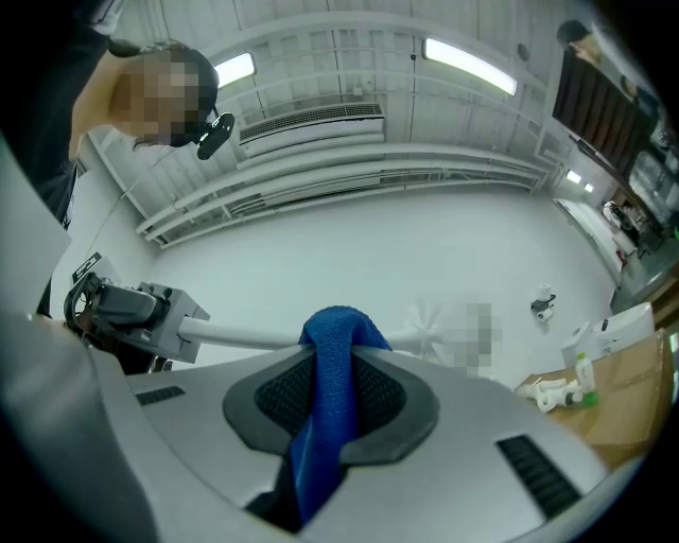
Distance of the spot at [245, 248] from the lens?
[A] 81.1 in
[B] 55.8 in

B

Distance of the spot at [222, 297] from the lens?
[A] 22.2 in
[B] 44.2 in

B

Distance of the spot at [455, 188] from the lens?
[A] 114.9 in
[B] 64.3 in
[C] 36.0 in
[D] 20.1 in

B

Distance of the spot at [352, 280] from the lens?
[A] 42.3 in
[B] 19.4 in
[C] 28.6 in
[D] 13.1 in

A

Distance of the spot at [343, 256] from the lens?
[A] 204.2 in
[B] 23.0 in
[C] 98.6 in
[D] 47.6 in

D

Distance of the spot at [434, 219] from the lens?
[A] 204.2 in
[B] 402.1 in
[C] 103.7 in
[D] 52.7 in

D

